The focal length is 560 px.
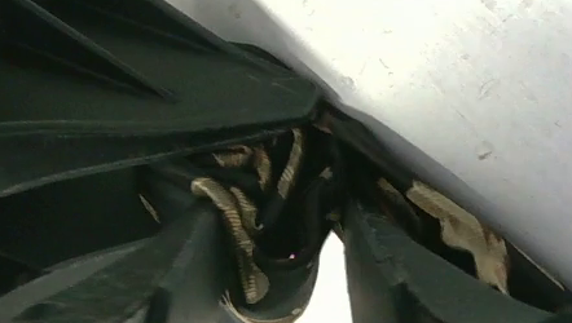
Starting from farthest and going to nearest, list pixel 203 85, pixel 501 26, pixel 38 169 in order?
pixel 203 85, pixel 38 169, pixel 501 26

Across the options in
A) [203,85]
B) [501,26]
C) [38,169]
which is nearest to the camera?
[501,26]

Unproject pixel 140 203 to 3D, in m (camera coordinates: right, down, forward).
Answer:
(-0.043, 0.012, 0.166)

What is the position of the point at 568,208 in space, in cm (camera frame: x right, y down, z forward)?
(5.6, 0.9, 11.1)

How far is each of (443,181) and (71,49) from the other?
0.095 metres

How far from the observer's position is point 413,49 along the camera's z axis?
11.8 cm

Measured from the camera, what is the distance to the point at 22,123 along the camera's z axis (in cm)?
11.5

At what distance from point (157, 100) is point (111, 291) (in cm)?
6.3

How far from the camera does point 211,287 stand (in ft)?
0.409

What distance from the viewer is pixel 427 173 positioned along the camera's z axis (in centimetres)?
13.7

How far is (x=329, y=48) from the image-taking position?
5.46 inches

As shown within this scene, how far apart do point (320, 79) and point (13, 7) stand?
7.7 centimetres

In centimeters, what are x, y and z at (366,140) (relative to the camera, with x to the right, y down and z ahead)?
(2.1, -0.6, 14.3)

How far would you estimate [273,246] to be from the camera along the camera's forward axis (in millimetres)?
146

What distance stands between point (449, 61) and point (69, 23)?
0.098 metres

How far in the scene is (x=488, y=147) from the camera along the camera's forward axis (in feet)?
0.386

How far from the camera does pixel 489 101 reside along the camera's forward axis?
11.1 centimetres

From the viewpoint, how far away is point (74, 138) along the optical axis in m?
0.120

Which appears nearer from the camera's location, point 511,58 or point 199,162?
point 511,58

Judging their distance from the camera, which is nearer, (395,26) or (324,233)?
(395,26)

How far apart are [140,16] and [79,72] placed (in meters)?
0.024

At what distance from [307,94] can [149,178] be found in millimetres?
55

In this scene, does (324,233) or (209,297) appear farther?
(324,233)
